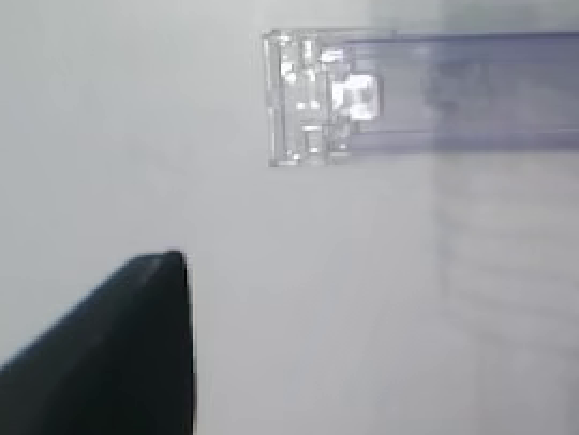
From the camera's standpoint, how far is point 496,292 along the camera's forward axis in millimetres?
309

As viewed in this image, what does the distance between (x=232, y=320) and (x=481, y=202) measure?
82 mm

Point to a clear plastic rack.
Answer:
[485, 93]

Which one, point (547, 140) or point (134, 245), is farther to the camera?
point (134, 245)

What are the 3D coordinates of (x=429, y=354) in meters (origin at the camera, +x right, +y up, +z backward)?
(0.042, -0.040, -0.318)

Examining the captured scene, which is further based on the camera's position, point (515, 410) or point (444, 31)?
point (515, 410)

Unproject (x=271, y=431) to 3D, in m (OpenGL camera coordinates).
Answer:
(-0.005, -0.063, -0.334)

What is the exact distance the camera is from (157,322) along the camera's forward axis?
11.0 centimetres

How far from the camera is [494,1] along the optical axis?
11.16 inches

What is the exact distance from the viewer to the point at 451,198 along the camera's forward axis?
30.3 cm

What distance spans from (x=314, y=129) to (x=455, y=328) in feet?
0.238

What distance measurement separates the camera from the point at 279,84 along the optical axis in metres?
0.300

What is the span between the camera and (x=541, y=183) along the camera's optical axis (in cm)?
29.7

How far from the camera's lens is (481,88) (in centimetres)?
29.1

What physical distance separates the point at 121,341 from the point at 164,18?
8.30 inches

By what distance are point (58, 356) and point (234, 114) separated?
0.693 feet

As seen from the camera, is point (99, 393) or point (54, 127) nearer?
point (99, 393)

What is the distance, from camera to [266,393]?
330 millimetres
